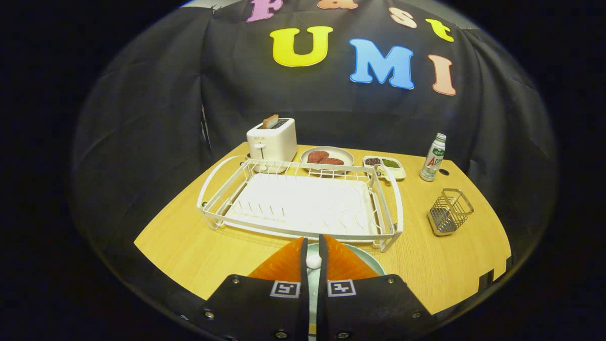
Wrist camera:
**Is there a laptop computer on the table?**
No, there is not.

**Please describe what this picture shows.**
A wide-angle view from behind a gripper shows a wooden table holding a white dish rack, a toaster, plates of food, a bottle and a wire basket, with a dark curtain and colourful letters behind it.

**Would the spot at (297, 178) be farther from the viewpoint than the table at (190, 247)? Write 1 for yes and 0 for no.**
1

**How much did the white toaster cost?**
The price of the toaster cannot be determined from the photo.

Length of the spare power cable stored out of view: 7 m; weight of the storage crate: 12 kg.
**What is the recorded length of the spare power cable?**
The recorded length of the spare power cable is 7 m.

